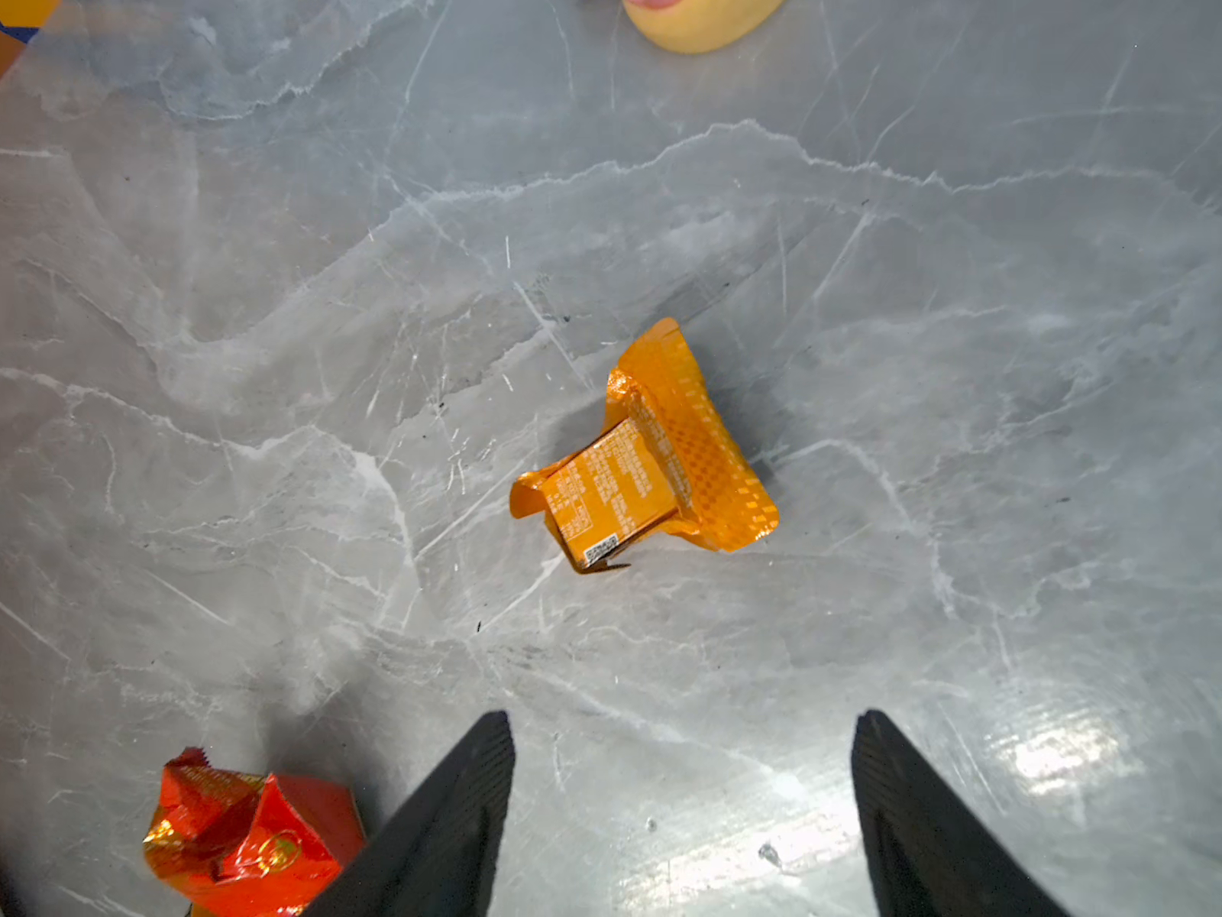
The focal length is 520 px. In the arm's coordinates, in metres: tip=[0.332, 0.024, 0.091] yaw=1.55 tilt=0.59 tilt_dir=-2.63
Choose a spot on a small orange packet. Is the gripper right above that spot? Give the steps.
Small orange packet: pixel (664, 475)
Going straight down, the gripper lands at: (753, 616)
Offset right in the picture ~ -0.024 m
Offset up in the picture ~ 0.045 m
Picture right, in the arm's axes = (cos(yaw), sin(yaw)) = (cos(1.55), sin(1.55)) = (0.021, 1.000)
Picture up, in the arm's axes = (-sin(yaw), cos(yaw)) = (-1.000, 0.021)
Move = offset right * picture right + offset up * picture up = -0.024 * (0.021, 1.000) + 0.045 * (-1.000, 0.021) = (-0.046, -0.023) m
New position = tip + move = (0.332, 0.024) + (-0.046, -0.023) = (0.286, 0.001) m
Distance to move = sqrt((-0.046)**2 + (-0.023)**2) = 0.051 m
Lined up (within 0.02 m)? 0.051 >= 0.02, so no
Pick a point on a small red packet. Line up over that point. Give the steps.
Small red packet: pixel (252, 842)
Going straight down, the gripper lands at: (753, 616)
Offset right in the picture ~ -0.165 m
Offset up in the picture ~ -0.073 m
Picture right, in the arm's axes = (cos(yaw), sin(yaw)) = (cos(1.55), sin(1.55)) = (0.021, 1.000)
Picture up, in the arm's axes = (-sin(yaw), cos(yaw)) = (-1.000, 0.021)
Move = offset right * picture right + offset up * picture up = -0.165 * (0.021, 1.000) + (-0.073) * (-1.000, 0.021) = (0.070, -0.167) m
New position = tip + move = (0.332, 0.024) + (0.070, -0.167) = (0.402, -0.143) m
Distance to move = sqrt(0.070**2 + (-0.167)**2) = 0.181 m
Already lined up (within 0.02 m)? 0.181 >= 0.02, so no
